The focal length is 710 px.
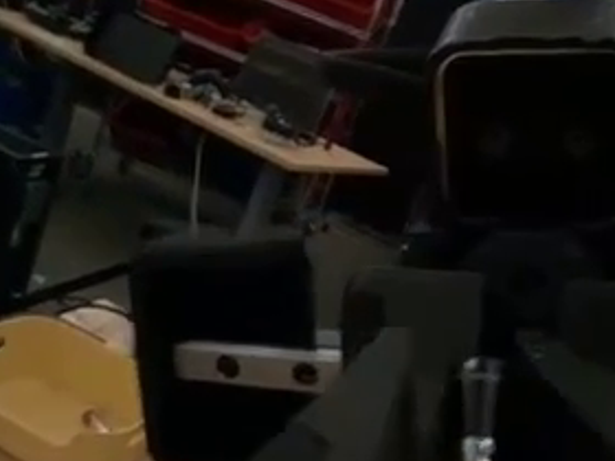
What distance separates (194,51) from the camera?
10.324 ft

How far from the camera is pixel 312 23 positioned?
3.371 meters

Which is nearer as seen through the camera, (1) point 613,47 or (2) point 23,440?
(1) point 613,47

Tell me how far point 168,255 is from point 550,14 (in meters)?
0.104

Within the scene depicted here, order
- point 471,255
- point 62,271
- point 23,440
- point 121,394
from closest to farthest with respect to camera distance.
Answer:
point 471,255 < point 23,440 < point 121,394 < point 62,271

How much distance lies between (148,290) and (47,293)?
2567 millimetres

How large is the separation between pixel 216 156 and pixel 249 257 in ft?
9.352

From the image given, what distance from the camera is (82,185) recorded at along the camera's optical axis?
12.027 feet

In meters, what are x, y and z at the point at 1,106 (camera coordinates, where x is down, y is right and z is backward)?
(-0.502, -1.226, -3.046)

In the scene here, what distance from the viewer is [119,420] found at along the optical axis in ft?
1.977

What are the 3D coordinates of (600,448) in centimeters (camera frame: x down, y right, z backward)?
(2.3, 3.0, -7.0)

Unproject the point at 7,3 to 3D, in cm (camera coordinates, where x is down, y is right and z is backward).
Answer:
(-103.8, -135.4, -343.3)

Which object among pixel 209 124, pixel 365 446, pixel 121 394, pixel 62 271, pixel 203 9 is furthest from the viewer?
pixel 203 9

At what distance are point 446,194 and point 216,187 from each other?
2.936 m

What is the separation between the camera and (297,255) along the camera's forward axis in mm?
170

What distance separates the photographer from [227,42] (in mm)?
3329

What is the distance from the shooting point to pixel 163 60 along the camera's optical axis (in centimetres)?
277.8

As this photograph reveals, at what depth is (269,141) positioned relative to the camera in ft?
8.449

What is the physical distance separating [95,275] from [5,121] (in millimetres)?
783

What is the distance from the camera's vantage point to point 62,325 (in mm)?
623

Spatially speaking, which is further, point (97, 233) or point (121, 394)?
point (97, 233)

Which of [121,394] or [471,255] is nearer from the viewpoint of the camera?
[471,255]

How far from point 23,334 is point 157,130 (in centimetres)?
282.7
